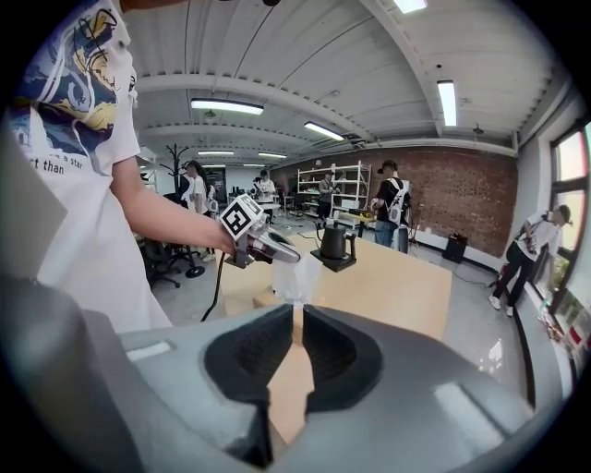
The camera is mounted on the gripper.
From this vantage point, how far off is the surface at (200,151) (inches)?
146.6
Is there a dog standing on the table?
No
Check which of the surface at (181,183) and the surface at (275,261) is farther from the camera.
surface at (181,183)
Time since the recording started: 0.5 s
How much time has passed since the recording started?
0.5 s have passed since the recording started.
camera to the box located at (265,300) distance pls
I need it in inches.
13.0
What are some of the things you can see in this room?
Table, black kettle, people, shelves, ceiling lights, windows
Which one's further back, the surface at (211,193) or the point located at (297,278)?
surface at (211,193)
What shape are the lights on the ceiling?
The ceiling lights are long, thin rectangles.
